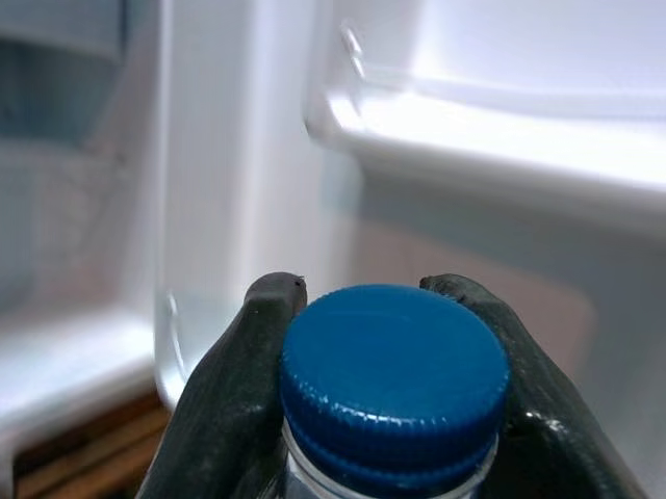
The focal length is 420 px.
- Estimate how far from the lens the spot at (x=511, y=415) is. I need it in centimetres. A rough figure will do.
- 6 cm
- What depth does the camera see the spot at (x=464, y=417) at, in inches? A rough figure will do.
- 2 in
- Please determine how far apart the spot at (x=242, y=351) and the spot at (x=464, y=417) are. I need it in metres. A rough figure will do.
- 0.03 m
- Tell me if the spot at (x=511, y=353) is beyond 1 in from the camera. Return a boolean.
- True
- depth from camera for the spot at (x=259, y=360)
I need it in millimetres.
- 63 mm
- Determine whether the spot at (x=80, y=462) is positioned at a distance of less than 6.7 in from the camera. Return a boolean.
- False
